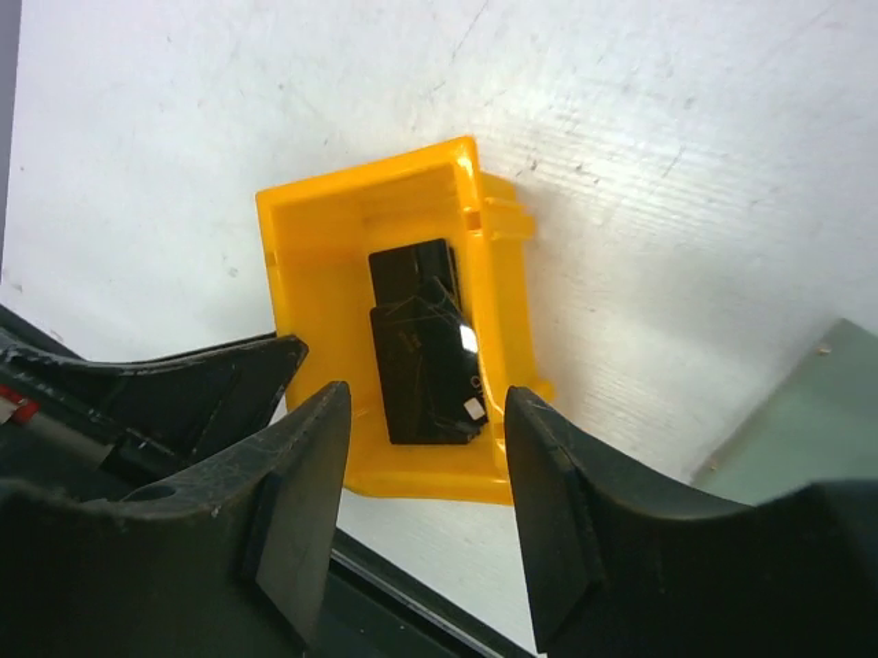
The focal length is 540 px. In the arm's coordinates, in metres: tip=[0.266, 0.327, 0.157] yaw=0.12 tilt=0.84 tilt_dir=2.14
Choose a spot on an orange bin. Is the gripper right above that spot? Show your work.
Orange bin: pixel (324, 222)
Where the gripper would land: (558, 327)
Offset right in the image ≈ -0.115 m
Offset up in the image ≈ 0.055 m
Image right, in the arm's axes = (cos(yaw), sin(yaw)) = (cos(0.12), sin(0.12)) = (0.993, 0.120)
Image up, in the arm's axes = (-sin(yaw), cos(yaw)) = (-0.120, 0.993)
Move = offset right * image right + offset up * image up = -0.115 * (0.993, 0.120) + 0.055 * (-0.120, 0.993) = (-0.121, 0.041) m
New position = tip + move = (0.266, 0.327) + (-0.121, 0.041) = (0.145, 0.368) m
Distance to move = sqrt((-0.121)^2 + 0.041^2) = 0.128 m
Lined up (within 0.02 m)? 0.128 >= 0.02, so no
